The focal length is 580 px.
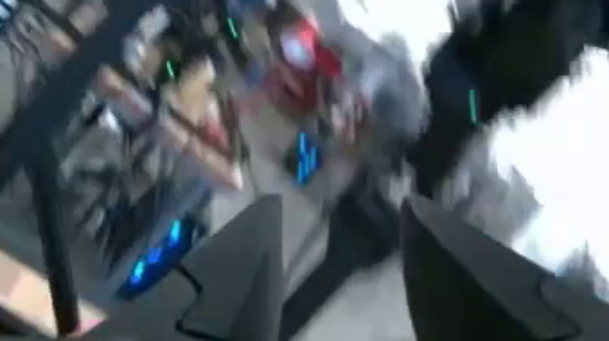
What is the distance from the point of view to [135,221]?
255.9cm

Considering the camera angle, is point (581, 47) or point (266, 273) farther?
point (581, 47)

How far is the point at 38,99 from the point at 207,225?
6.413 feet

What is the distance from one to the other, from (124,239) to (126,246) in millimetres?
34

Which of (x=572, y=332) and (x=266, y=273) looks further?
(x=266, y=273)

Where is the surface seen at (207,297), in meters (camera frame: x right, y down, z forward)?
(-0.011, 0.015, 0.069)

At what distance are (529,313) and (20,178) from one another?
0.566 m

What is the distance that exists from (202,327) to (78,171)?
2706 millimetres

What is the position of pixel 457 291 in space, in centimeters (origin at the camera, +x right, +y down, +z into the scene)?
(2.1, 1.6, 8.2)

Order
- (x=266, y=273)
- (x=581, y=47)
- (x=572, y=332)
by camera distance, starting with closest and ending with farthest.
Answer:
(x=572, y=332), (x=266, y=273), (x=581, y=47)

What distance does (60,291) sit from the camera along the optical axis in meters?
0.598

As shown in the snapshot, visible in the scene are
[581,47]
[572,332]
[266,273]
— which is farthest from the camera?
[581,47]

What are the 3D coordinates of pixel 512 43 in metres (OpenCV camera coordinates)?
(0.098, -0.060, 0.272)

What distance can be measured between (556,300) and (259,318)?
3.7 centimetres

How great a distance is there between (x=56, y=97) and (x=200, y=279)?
20.00 inches

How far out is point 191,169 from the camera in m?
1.871

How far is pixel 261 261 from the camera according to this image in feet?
0.261

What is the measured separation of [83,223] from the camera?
2.369 meters

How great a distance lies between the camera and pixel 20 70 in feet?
6.284

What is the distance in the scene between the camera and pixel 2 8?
1687mm

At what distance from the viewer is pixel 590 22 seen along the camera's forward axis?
0.228 metres

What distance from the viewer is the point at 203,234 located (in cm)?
243.1
